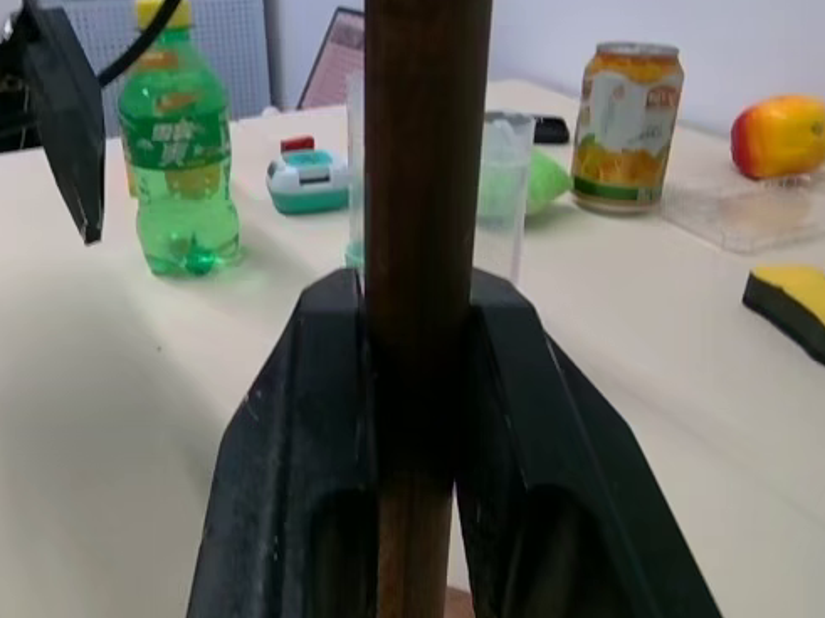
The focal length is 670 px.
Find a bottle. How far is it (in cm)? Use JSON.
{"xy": [173, 101], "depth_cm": 36.1}
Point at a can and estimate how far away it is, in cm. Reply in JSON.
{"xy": [632, 83], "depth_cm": 44.0}
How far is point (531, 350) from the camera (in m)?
0.07
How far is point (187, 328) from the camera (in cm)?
35.1
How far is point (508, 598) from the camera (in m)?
0.06
